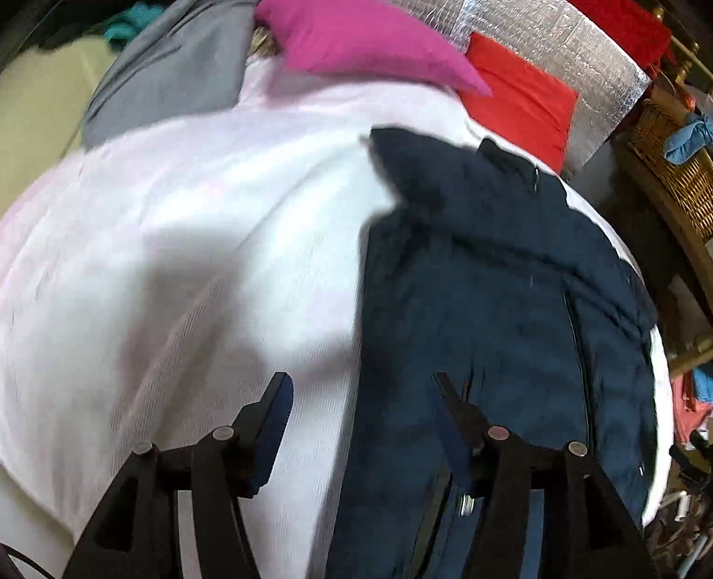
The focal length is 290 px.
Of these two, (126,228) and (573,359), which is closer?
(126,228)

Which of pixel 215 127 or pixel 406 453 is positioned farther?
pixel 215 127

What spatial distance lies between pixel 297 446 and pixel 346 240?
0.15 m

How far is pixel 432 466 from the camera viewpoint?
138mm

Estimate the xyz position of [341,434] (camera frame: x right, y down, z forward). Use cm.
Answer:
(-0.8, 7.8, 14.1)

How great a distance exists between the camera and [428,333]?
180mm

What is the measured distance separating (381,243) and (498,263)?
0.370 ft

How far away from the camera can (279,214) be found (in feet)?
0.70

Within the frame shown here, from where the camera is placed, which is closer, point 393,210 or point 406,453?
point 406,453

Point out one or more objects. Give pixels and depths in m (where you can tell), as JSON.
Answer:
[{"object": "dark navy jacket", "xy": [497, 288], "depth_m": 0.219}, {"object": "silver foil panel", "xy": [545, 45]}, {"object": "wicker basket", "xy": [675, 172]}, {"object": "grey garment", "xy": [171, 74]}, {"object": "white-pink bedsheet", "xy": [171, 264], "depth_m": 0.164}, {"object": "red cloth", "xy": [521, 97], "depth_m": 0.567}]

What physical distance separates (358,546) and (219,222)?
0.23 m

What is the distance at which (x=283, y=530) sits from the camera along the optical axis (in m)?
0.10

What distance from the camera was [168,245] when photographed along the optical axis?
171mm

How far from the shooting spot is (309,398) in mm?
147

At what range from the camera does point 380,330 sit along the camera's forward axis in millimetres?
176

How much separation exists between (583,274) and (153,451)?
362 millimetres

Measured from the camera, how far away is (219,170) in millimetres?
228

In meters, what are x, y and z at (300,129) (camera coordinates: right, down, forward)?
(-0.067, -0.195, 0.304)
